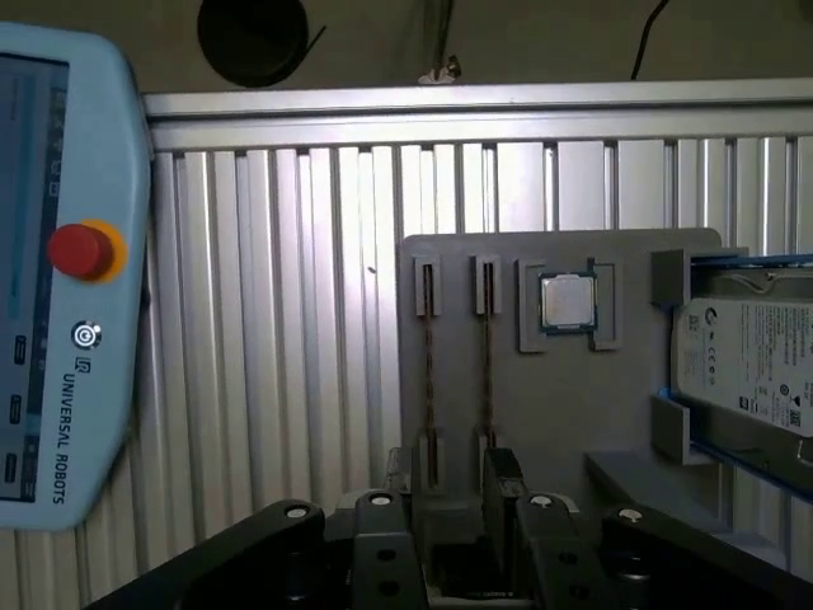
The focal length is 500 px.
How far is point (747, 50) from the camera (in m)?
1.10
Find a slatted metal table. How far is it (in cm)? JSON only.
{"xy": [281, 319], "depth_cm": 32.6}
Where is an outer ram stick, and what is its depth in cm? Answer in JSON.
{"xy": [428, 374], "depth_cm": 32.0}
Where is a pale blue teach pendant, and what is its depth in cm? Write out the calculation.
Location: (76, 319)
Edge pixels: (75, 32), (75, 525)
Size in the image = 525 - 32 = 493 px
Actual size: about 28.8 cm
Depth = focal length * actual size / size in the image = 500 * 28.8 / 493 = 29.2 cm
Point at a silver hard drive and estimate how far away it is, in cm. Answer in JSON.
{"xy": [750, 357], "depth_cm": 24.8}
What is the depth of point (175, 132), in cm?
31.7
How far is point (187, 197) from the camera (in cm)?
32.3
